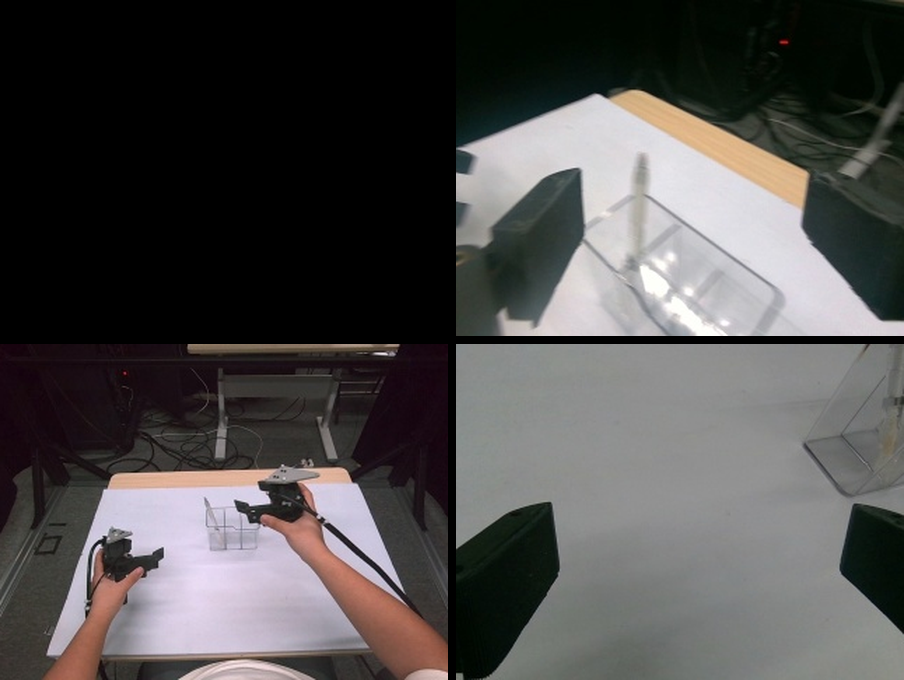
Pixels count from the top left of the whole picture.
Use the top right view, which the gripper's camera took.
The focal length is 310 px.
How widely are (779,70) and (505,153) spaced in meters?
1.767

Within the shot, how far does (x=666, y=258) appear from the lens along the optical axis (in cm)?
23.4

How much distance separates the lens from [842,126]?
5.439 feet

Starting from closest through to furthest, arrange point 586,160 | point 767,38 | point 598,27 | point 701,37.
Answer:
point 586,160 → point 598,27 → point 701,37 → point 767,38

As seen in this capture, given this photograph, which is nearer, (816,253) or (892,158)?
(816,253)

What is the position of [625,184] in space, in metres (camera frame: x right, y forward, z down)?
(-0.071, 0.396, 0.021)

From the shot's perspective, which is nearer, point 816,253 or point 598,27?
point 816,253

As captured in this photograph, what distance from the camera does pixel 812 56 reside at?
1617mm

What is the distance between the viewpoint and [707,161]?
1.428ft

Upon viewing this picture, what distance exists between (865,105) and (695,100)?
3.246 ft

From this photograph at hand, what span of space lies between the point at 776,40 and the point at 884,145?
0.794m

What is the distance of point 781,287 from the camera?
0.968 ft

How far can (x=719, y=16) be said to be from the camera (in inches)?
53.90

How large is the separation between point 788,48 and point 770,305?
1910 millimetres

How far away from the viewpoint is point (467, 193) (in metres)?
0.370

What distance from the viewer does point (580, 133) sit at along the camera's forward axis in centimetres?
47.9

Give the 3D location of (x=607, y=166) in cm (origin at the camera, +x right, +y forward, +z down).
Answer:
(-10.1, 42.2, -0.3)
